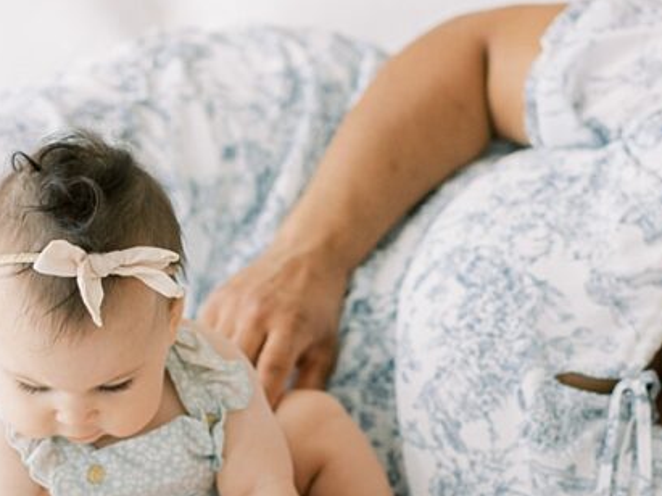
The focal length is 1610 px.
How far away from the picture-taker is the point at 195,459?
1244 millimetres

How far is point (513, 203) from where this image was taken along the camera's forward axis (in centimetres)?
145

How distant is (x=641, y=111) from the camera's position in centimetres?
150

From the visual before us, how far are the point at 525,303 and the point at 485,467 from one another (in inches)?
5.6

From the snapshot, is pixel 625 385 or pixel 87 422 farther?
pixel 625 385

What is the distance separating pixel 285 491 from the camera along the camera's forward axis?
1.26 m

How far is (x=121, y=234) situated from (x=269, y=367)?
15.9 inches

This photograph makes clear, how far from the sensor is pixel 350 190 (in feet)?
5.07

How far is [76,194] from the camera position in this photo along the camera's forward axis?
3.53ft

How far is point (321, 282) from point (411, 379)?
150 mm

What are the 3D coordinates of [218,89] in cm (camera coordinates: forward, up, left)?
(168, 16, 12)

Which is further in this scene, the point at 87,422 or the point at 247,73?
the point at 247,73

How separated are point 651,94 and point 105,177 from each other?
61 centimetres

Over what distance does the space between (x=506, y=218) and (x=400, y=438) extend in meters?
0.22

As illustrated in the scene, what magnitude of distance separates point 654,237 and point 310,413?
335mm

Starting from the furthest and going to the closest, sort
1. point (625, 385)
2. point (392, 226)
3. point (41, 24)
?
point (41, 24), point (392, 226), point (625, 385)

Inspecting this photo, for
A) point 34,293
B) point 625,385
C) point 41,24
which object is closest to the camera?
point 34,293

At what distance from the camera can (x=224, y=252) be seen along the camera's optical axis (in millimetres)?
1647

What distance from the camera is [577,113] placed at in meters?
1.54

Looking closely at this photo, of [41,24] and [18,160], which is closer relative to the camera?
[18,160]

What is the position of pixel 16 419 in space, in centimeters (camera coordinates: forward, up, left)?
(114, -12, 22)

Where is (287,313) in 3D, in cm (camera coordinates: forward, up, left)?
(148, -6, 4)

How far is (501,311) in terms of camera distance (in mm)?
1370
